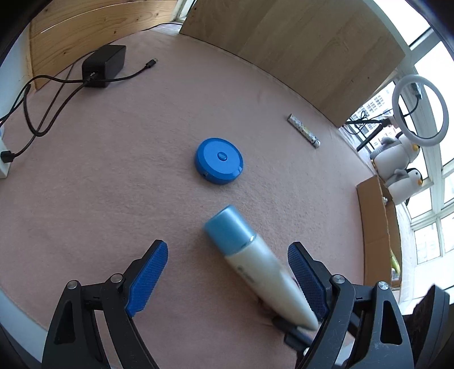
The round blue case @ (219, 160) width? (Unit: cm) Close to 5.0 cm.
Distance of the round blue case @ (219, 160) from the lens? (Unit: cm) I'd say 16.8 cm.
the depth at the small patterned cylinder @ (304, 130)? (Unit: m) About 0.292 m.
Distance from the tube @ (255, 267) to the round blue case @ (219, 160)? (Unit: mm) The distance is about 103 mm.
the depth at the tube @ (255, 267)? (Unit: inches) It's roughly 4.7 in from the lens.
